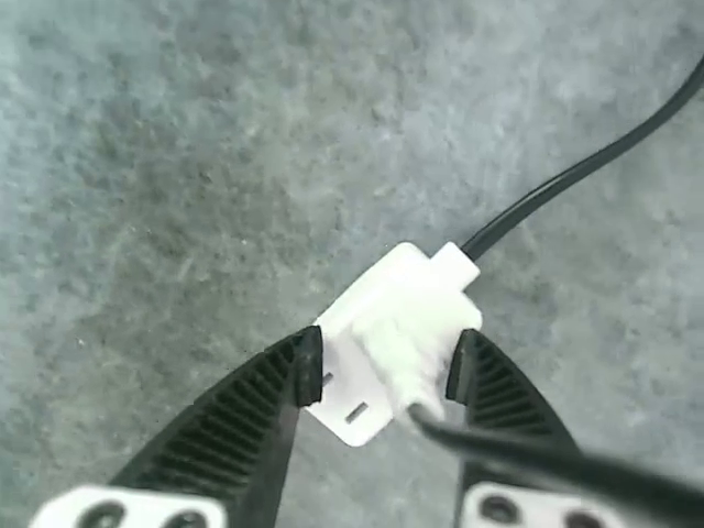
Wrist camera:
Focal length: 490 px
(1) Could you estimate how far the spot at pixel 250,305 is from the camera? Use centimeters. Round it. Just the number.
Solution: 14
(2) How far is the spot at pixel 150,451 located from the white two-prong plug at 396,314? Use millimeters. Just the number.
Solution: 62
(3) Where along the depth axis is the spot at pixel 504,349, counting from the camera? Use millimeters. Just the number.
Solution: 141
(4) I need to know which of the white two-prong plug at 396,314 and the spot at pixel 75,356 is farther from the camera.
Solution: spot at pixel 75,356
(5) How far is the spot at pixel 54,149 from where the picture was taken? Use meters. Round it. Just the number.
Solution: 0.13
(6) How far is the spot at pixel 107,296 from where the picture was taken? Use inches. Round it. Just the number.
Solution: 5
